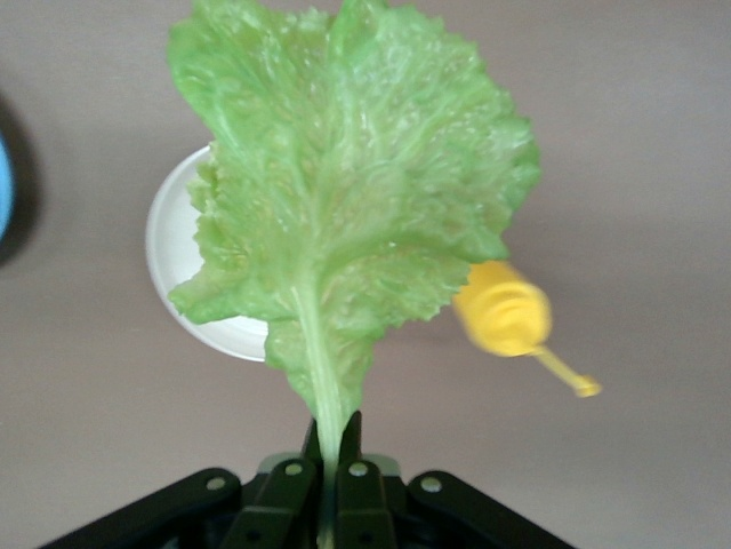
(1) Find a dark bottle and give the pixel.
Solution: I can't answer that: there isn't a dark bottle in the photo.
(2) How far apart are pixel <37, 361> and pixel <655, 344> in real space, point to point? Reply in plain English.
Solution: 0.616 meters or so.
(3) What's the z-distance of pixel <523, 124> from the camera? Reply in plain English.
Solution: Pixel <523, 124> sits about 0.140 meters away.
